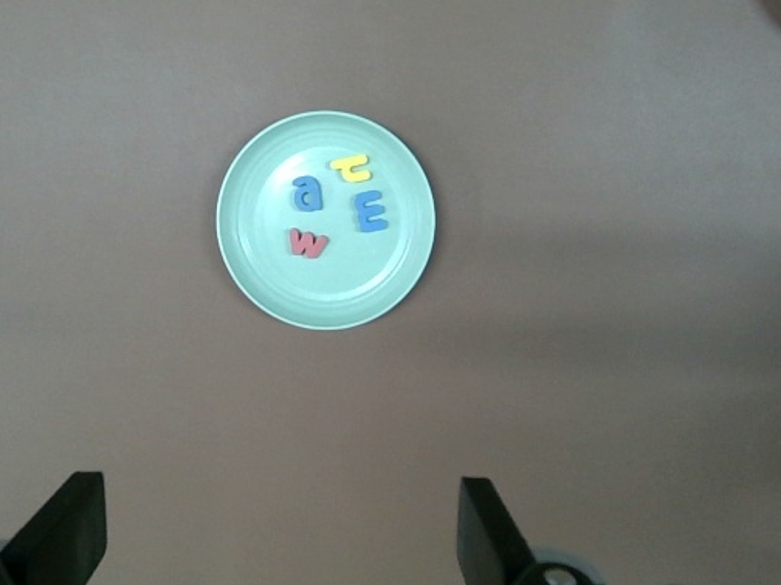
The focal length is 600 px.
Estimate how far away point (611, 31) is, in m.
0.53
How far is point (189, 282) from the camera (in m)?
0.59
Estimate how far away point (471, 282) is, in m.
0.57
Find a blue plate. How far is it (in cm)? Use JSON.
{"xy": [324, 211], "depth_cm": 56.6}
